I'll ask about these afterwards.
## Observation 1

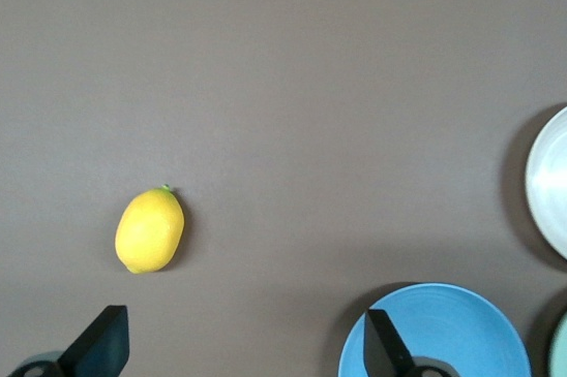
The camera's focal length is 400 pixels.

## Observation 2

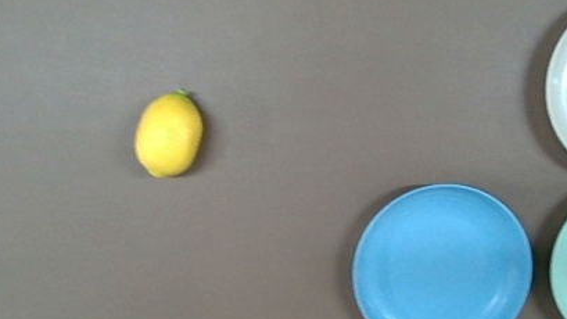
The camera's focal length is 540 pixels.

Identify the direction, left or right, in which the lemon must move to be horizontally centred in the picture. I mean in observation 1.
right

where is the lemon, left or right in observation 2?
left

